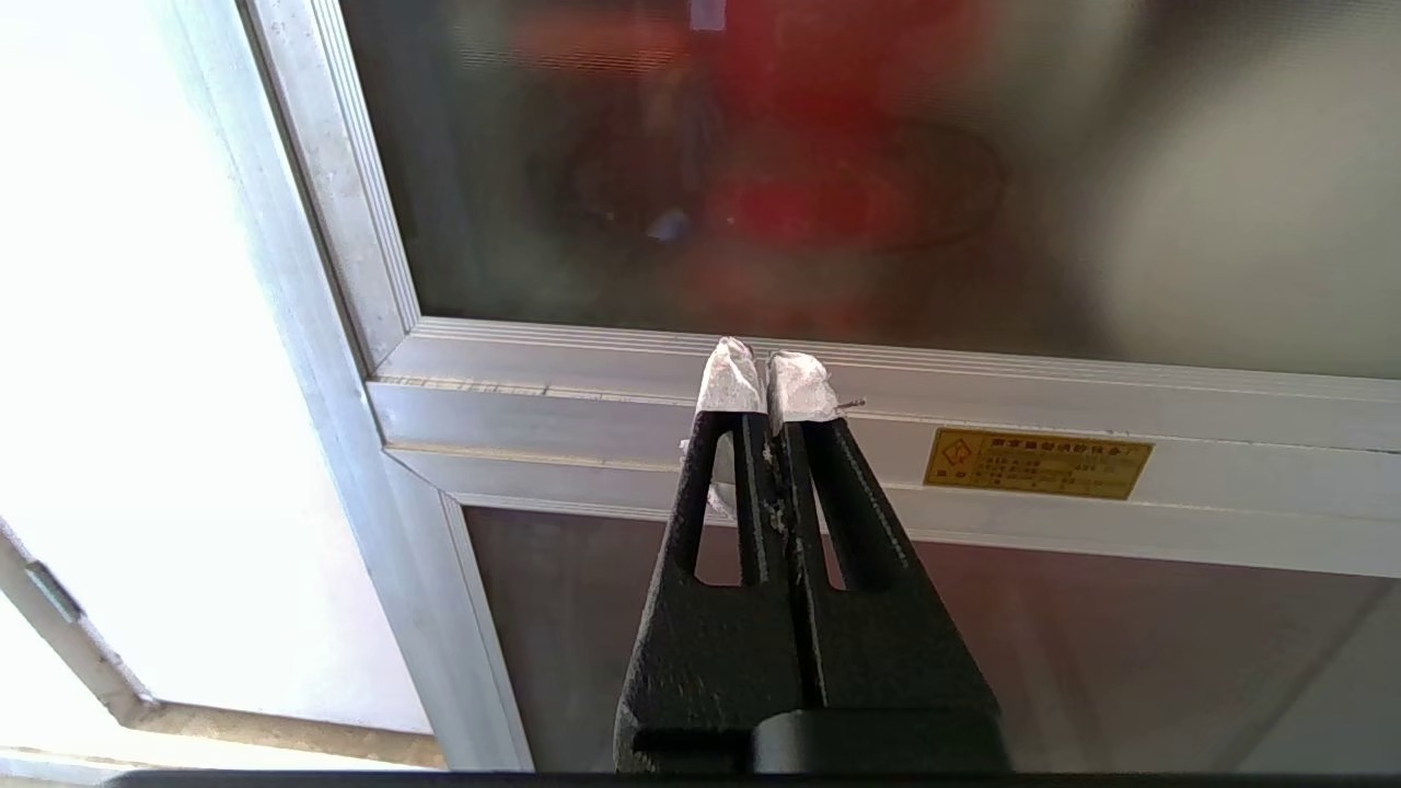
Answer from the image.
1. Need the orange label's length. A rough figure will do.
about 10 cm
2. Please report the distance between the lens and the orange label. A rough figure will do.
about 32 cm
